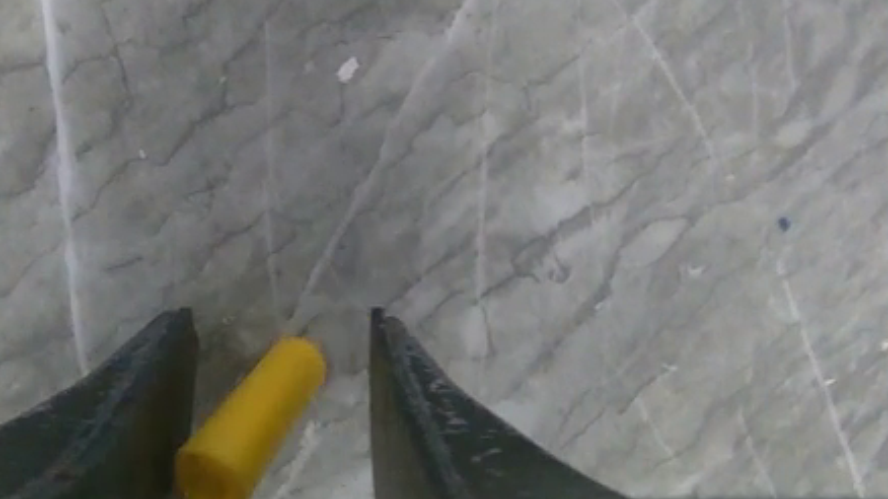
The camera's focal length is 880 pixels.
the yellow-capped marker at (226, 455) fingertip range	29 millimeters
